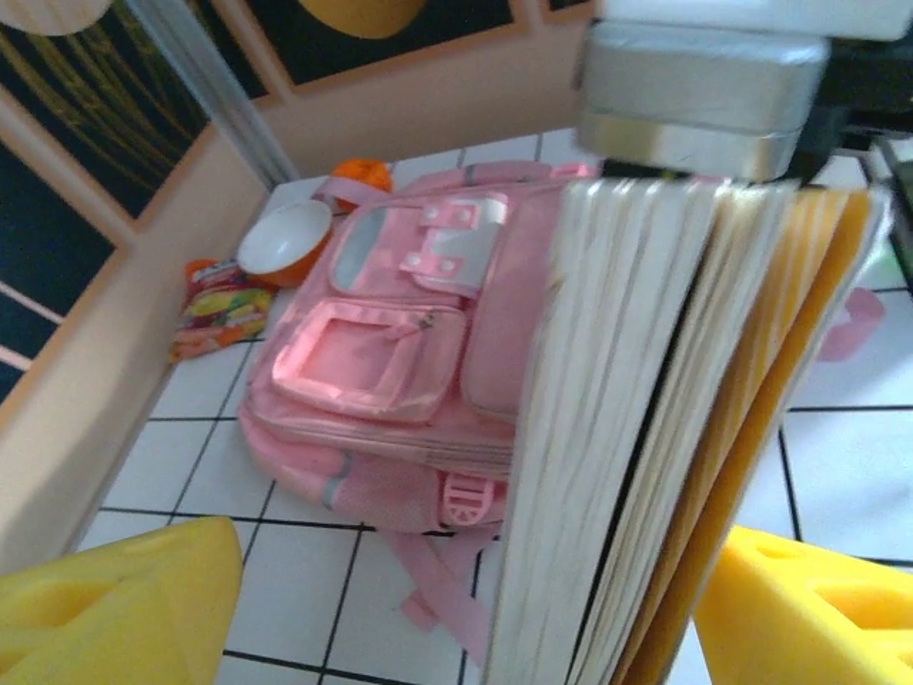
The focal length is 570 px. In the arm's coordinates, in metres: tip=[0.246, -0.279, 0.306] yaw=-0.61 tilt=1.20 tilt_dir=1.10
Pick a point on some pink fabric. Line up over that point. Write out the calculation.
Pink fabric: at (848, 336)
Where the gripper would land: below the image
Error right in the image ≈ 0.194 m
Error up in the image ≈ 0.234 m
Image right, in the arm's axes = (cos(yaw), sin(yaw)) = (cos(-0.61), sin(-0.61)) = (0.820, -0.573)
Image up, in the arm's axes = (-sin(yaw), cos(yaw)) = (0.573, 0.820)
Move = error right × image right + error up × image up = 0.194 × (0.820, -0.573) + 0.234 × (0.573, 0.820) = (0.293, 0.081) m
New position = tip + move = (0.246, -0.279) + (0.293, 0.081) = (0.539, -0.198) m
Distance to move = √(0.293² + 0.081²) = 0.304 m
Lined up already (within 0.02 m)? 0.304 ≥ 0.02, so no
